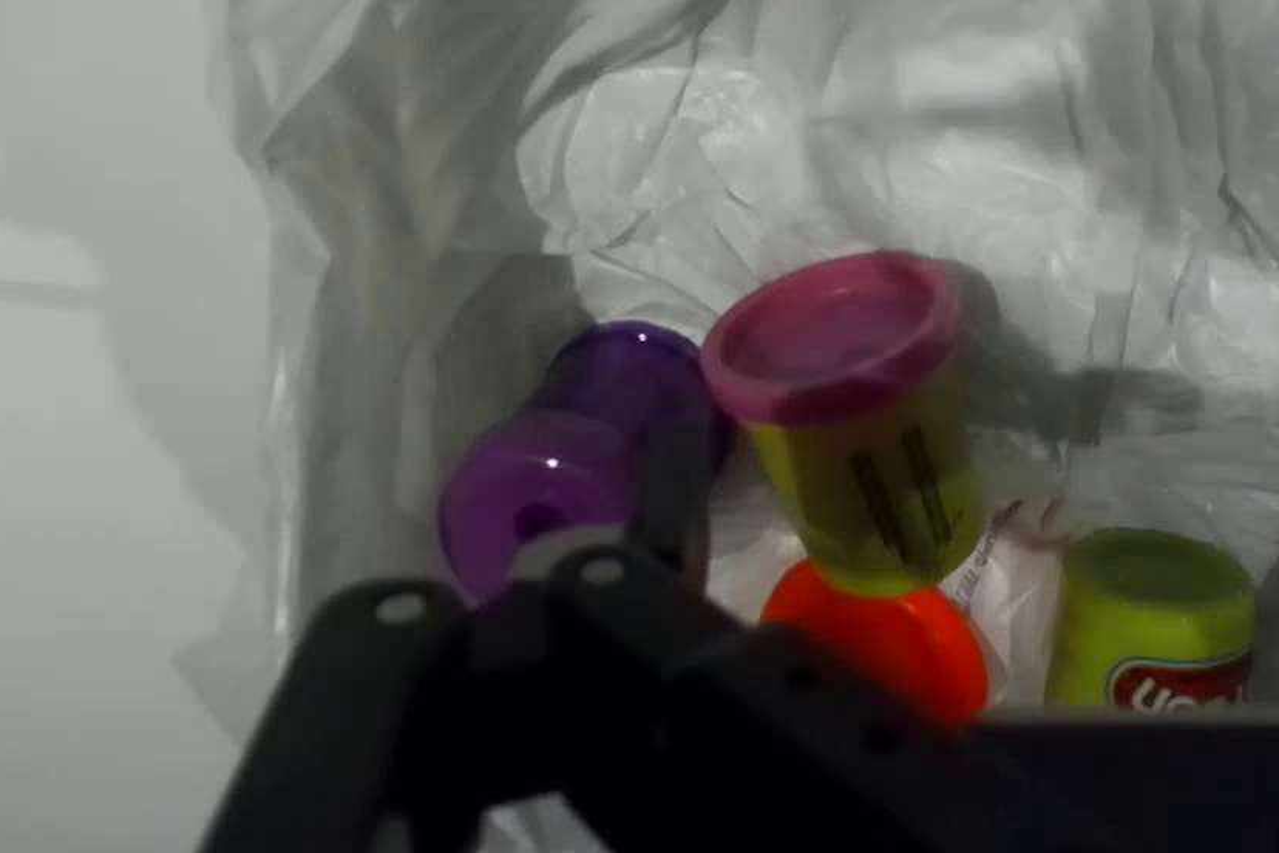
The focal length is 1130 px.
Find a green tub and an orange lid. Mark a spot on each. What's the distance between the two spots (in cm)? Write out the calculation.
Green tub: pixel (1153, 620), depth: about 21.8 cm
Orange lid: pixel (912, 651), depth: about 24.1 cm
Gap across the image: about 4.6 cm
Depth gap = 24.1 - 21.8 = 2.3 cm
Distance = sqrt(gap across the image^2 + depth gap^2) = sqrt(4.6^2 + 2.3^2) = 5.1 cm
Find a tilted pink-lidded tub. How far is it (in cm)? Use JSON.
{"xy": [875, 436], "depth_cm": 19.8}
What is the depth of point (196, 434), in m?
0.293
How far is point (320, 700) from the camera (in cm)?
9.5
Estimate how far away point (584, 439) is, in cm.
20.8
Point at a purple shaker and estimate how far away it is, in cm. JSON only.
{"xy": [527, 465], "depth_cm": 20.5}
